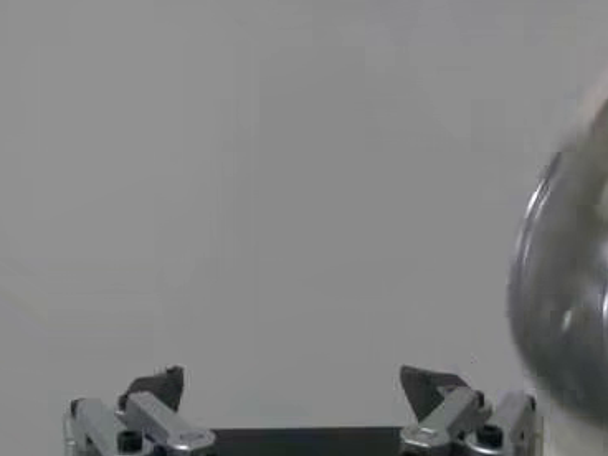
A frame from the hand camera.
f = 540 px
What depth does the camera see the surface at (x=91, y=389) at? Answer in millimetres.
554 mm
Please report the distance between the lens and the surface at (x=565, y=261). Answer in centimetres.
37.4 cm
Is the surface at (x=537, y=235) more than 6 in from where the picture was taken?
yes
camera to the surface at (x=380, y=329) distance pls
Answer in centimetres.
57.8 cm
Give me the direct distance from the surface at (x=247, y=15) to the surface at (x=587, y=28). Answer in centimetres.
32.5 cm
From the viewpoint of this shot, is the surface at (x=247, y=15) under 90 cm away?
yes
